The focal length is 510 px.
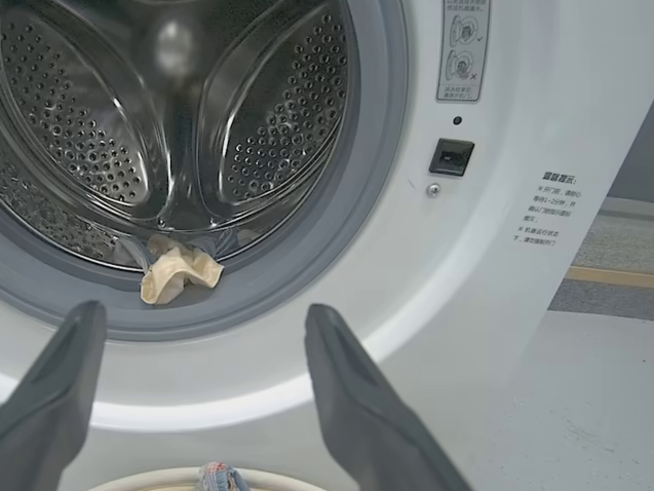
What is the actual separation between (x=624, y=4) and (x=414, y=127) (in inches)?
4.61

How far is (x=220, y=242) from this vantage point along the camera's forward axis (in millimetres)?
397

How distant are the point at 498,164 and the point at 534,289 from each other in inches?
3.70

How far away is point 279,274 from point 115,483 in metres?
0.217

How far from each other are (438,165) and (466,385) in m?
0.179

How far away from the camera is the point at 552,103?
311 mm

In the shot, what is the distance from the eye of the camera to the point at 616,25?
295 millimetres

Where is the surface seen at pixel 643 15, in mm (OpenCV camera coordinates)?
(161, -119, 295)

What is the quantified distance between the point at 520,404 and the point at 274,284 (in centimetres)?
68.9

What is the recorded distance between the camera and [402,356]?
0.389 meters

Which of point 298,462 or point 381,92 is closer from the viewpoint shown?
point 381,92

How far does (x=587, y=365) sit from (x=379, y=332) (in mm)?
812

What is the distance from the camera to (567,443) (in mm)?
857

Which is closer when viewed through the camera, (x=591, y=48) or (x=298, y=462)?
(x=591, y=48)

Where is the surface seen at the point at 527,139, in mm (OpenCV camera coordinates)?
(114, -61, 324)

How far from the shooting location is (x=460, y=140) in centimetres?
33.1

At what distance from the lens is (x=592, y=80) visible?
1.009 ft

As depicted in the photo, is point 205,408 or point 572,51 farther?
point 205,408

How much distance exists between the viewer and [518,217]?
0.343 m

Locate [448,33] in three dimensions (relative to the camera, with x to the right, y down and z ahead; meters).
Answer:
(0.064, -0.116, 0.297)

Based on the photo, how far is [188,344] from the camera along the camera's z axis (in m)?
0.385
